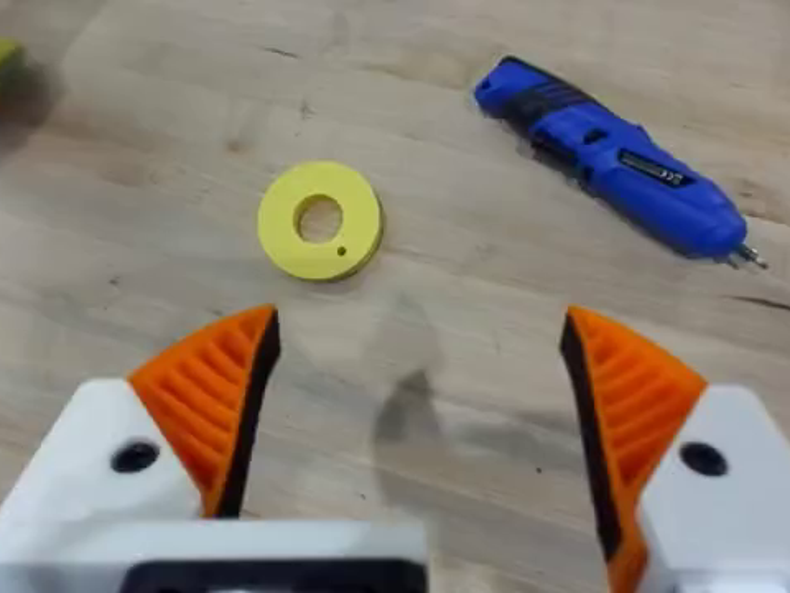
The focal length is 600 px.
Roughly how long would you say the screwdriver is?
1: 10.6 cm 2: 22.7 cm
2
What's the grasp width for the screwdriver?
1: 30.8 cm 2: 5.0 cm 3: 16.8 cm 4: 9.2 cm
2
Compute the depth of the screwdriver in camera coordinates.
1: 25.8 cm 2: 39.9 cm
2
